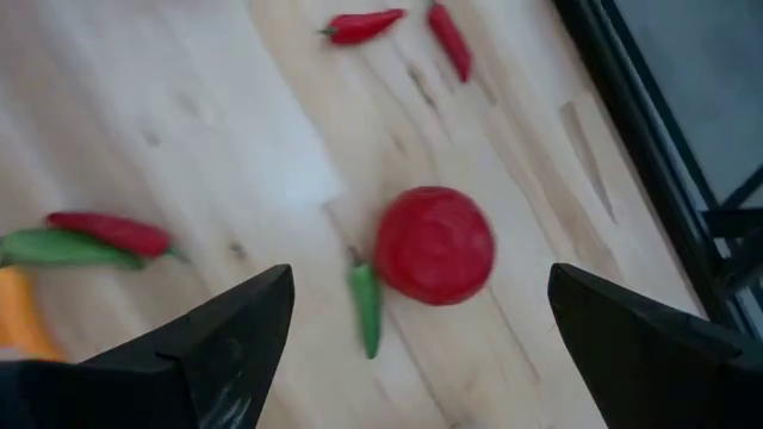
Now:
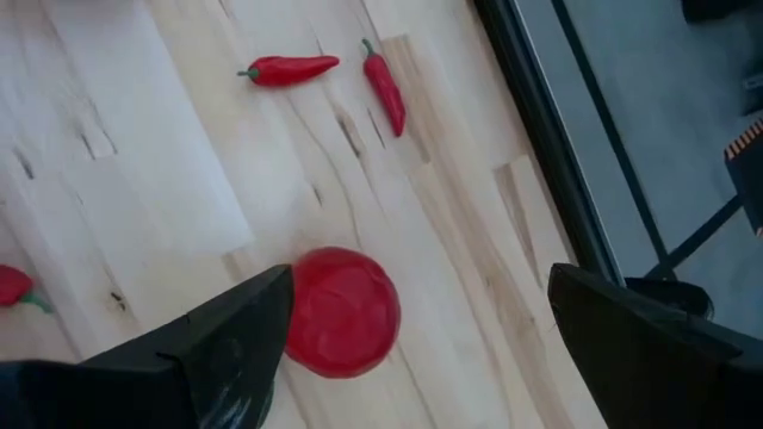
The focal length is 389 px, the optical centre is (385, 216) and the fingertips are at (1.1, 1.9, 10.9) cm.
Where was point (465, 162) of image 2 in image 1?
[530, 103]
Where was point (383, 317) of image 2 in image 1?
[482, 246]
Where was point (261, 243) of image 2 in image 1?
[354, 192]
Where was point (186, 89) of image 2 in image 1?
[271, 53]
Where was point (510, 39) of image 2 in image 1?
out of view
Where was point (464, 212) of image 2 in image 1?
[534, 152]
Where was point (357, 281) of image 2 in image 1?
[455, 213]
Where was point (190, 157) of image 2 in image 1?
[281, 117]
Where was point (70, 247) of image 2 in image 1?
[196, 204]
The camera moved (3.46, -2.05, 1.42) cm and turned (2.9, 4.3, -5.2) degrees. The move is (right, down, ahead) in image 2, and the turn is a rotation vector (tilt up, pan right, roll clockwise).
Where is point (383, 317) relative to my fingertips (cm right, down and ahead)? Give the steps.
In image 1: (482, 246)
Lens distortion: small
Without the rotation = (482, 246) rotated by (-2.9, -4.3, 5.2) degrees = (448, 273)
Shift in x = 448 − 383 = 65 px
Pixels from centre = 448 − 385 = 63 px
Depth = (focal length × move right − pixels from centre × move ahead) ÷ shift = (389 × 3.46 − 63 × 1.42) ÷ 65 = (1345.94 − 89.46) ÷ 65 = 1256.48 ÷ 65 = 19.3 cm
Right of the camera = (x − centre x) × depth ÷ focal length = (383 − 385) × 19.3 ÷ 389 = -0.1 cm
Down from the camera = (y − centre y) × depth ÷ focal length = (317 − 216) × 19.3 ÷ 389 = 5.0 cm
Offset = (right, down, depth) − fingertips = (-0.1, 5.0, 19.3) − (1.1, 1.9, 10.9) = (-1.2, 3.1, 8.4) cm
Between the fingers? no
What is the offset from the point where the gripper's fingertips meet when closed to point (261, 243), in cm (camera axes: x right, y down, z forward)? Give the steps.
In image 1: (354, 192)
Lens distortion: small
Without the rotation = (354, 192) rotated by (-2.9, -4.3, 5.2) degrees = (326, 208)
Shift in x = 326 − 261 = 65 px
Pixels from centre = 326 − 385 = -59 px
Depth = (focal length × move right − pixels from centre × move ahead) ÷ shift = (389 × 3.46 − (-59) × 1.42) ÷ 65 = (1345.94 − (-83.78)) ÷ 65 = 1429.72 ÷ 65 = 22.0 cm
Right of the camera = (x − centre x) × depth ÷ focal length = (261 − 385) × 22.0 ÷ 389 = -7.0 cm
Down from the camera = (y − centre y) × depth ÷ focal length = (243 − 216) × 22.0 ÷ 389 = 1.5 cm
Offset = (right, down, depth) − fingertips = (-7.0, 1.5, 22.0) − (1.1, 1.9, 10.9) = (-8.1, -0.4, 11.1) cm
Between the fingers? no
